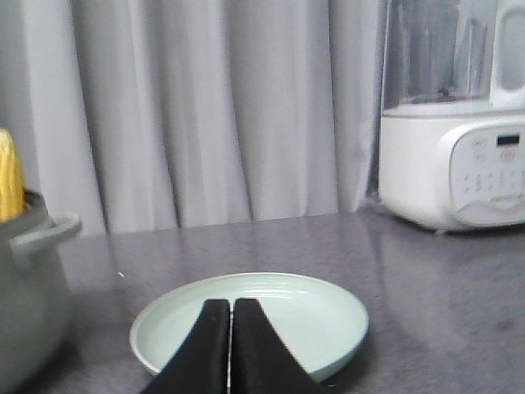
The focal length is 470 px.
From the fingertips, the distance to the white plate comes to 0.33 m.
